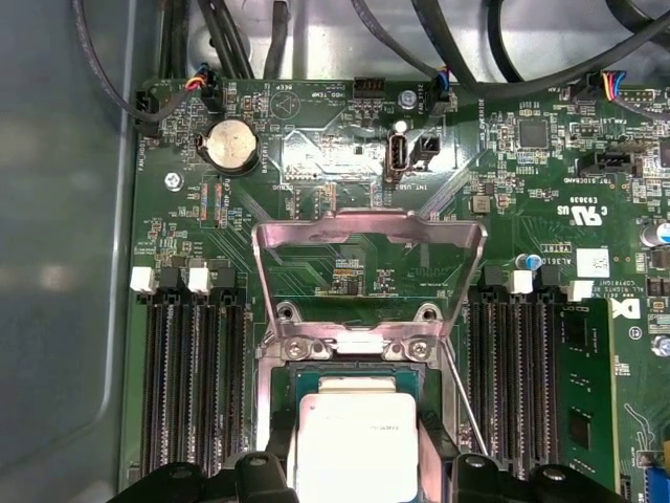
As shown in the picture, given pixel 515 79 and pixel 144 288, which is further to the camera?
pixel 515 79

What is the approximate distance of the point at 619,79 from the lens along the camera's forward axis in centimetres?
15.2

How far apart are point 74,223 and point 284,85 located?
96 mm

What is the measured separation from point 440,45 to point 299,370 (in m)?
0.123

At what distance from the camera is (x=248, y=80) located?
0.172 meters

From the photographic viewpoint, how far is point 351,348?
157 millimetres

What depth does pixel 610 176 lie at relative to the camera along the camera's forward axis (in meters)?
0.168

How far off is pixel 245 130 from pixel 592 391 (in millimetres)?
156

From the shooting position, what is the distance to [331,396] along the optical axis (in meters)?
0.151

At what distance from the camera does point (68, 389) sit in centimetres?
13.1

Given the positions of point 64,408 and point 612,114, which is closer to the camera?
point 64,408

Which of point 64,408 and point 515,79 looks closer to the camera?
point 64,408

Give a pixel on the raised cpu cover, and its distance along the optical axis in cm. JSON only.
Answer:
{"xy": [366, 231], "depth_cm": 16.5}

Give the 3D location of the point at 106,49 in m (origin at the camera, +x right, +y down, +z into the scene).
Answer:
(-0.083, -0.075, 0.150)

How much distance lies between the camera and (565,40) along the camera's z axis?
0.615 feet

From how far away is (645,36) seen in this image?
157mm

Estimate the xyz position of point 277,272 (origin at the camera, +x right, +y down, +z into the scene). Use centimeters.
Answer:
(-2.2, 0.7, 16.4)

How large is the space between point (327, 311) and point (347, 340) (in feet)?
0.046
